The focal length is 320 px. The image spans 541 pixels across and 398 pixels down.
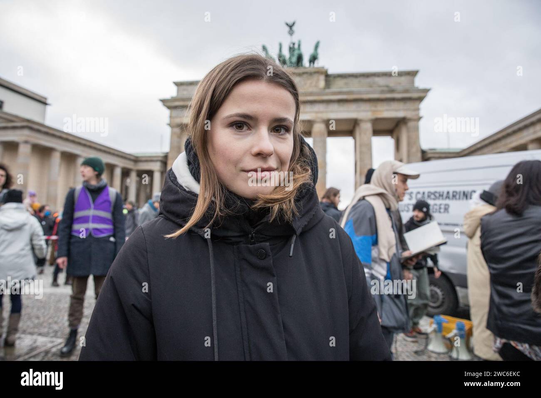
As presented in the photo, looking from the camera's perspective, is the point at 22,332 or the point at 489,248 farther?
the point at 22,332

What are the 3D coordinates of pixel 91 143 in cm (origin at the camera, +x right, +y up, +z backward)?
(-1825, 570, -3306)

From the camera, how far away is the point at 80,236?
13.5ft

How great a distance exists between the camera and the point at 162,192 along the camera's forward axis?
1110 millimetres

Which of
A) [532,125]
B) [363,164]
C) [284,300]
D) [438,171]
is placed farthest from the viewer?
[363,164]

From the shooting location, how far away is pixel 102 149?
3447 centimetres

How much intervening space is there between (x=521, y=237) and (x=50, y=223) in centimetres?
1310

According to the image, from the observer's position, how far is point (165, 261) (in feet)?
3.23

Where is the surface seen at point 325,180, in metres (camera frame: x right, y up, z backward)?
(4.69, 1.58, -27.62)

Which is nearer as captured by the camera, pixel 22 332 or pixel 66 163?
pixel 22 332

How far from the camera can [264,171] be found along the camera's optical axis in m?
1.06

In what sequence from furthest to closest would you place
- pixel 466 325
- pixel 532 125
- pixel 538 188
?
pixel 532 125 > pixel 466 325 > pixel 538 188

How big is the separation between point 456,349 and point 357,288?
12.8 feet

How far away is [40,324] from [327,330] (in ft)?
18.0

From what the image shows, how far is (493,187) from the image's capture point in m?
3.64

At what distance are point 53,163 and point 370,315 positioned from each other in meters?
34.8

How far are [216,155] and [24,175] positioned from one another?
33.2m

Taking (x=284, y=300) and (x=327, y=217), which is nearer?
(x=284, y=300)

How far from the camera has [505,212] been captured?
2.50 metres

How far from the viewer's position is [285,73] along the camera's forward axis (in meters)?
1.15

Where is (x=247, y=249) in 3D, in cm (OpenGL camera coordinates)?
(-7, -16, -102)

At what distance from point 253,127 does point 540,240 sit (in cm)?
230

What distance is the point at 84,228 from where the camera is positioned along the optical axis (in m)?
4.11
